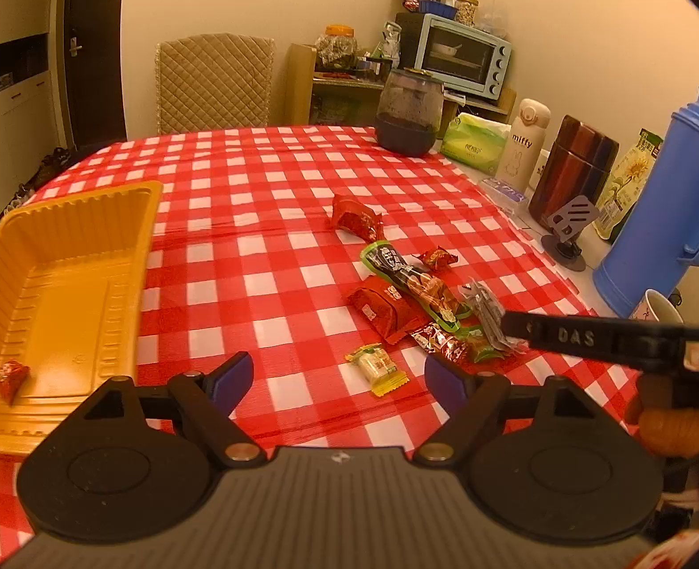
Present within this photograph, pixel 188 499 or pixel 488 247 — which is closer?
pixel 188 499

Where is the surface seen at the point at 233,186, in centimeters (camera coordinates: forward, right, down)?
(41.6, -15.7, -13.3)

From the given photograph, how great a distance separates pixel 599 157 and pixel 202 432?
0.58 m

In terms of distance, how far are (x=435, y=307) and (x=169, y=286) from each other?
0.793 feet

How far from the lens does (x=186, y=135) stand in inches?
21.44

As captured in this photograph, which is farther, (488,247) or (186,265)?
(488,247)

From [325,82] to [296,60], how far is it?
0.24m

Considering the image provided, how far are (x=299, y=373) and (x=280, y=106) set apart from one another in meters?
1.33

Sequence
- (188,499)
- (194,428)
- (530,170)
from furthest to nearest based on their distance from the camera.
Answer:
(530,170) → (194,428) → (188,499)

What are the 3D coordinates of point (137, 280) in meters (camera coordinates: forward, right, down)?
(0.189, -0.142, -0.002)

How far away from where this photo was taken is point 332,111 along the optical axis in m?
1.32

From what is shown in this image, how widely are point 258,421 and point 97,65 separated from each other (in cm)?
327.3

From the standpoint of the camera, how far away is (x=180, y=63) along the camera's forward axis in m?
0.83

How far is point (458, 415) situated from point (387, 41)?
4.704 ft

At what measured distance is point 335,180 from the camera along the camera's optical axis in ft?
1.54

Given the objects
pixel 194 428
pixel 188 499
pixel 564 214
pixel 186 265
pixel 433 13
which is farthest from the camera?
pixel 433 13

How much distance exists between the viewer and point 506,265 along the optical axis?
38.1 cm

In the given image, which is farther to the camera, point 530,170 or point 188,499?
point 530,170

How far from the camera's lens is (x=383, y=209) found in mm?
425

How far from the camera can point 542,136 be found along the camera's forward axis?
47.3cm

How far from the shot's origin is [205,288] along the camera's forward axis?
27.9 cm

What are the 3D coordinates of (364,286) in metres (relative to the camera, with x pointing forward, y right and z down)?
(0.284, 0.013, 0.002)

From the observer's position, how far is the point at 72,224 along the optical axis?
0.825 ft
